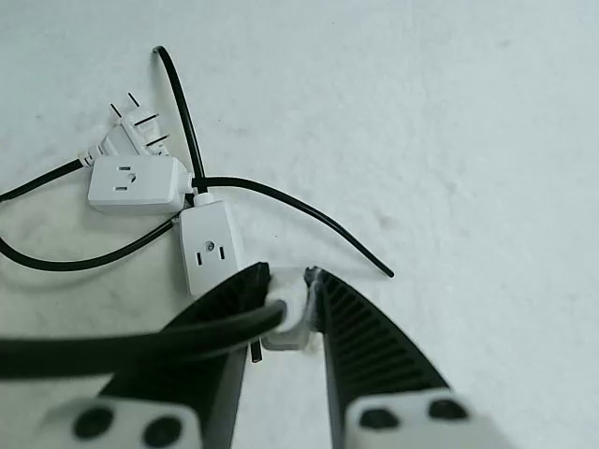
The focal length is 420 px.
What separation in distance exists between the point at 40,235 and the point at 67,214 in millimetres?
18

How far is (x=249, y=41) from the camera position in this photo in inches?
11.54

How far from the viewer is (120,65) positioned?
0.286m

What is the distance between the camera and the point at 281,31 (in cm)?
29.6

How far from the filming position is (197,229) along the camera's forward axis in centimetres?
22.2

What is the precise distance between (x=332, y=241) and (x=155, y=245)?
10.0 centimetres

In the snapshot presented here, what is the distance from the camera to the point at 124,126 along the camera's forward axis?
249mm

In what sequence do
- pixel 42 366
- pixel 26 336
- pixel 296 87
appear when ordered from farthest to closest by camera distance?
pixel 296 87 > pixel 26 336 > pixel 42 366

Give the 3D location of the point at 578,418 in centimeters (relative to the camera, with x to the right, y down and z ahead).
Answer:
(13.9, 9.8, 20.6)

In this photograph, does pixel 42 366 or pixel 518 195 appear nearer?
pixel 42 366

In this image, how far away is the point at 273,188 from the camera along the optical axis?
0.828 ft

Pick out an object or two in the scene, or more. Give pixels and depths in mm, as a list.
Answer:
- bare plug (126, 131): 248 mm

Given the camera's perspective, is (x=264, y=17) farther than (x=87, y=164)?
Yes

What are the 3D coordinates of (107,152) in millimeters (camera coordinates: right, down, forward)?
(-108, -38, 246)

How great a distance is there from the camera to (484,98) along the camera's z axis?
274mm

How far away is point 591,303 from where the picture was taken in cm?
22.6

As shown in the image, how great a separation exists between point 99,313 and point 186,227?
0.214ft

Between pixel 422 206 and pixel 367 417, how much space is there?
186mm
